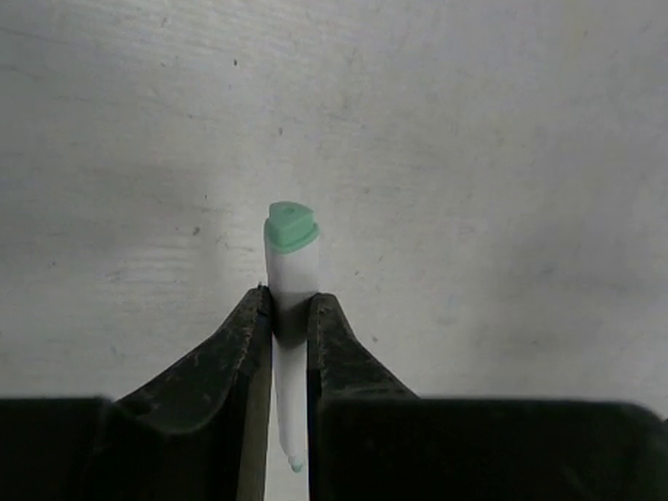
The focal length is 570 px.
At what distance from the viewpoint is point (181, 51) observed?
178mm

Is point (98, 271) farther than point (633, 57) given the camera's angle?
No

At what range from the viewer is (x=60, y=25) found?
0.162m

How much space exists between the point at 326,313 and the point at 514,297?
0.584 feet

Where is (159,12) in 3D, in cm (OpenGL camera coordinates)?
(-5.4, 7.3, -17.2)

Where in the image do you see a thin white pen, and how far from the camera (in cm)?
(293, 270), 13.5 cm

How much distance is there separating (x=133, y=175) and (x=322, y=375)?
123 millimetres

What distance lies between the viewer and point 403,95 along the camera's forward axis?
21.7 cm

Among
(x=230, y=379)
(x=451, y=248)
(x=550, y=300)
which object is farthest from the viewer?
(x=550, y=300)

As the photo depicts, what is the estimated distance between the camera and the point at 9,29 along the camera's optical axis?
15.7 cm

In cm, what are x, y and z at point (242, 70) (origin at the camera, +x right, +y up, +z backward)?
(-3.1, 6.0, -18.8)

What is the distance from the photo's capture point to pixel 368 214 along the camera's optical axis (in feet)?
0.750

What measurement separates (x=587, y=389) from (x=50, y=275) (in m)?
0.287

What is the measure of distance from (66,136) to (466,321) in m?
0.188

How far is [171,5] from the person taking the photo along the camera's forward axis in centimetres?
17.2

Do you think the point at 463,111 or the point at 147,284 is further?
the point at 463,111

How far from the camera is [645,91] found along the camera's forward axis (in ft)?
0.885

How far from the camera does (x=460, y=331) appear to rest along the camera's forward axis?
272 millimetres
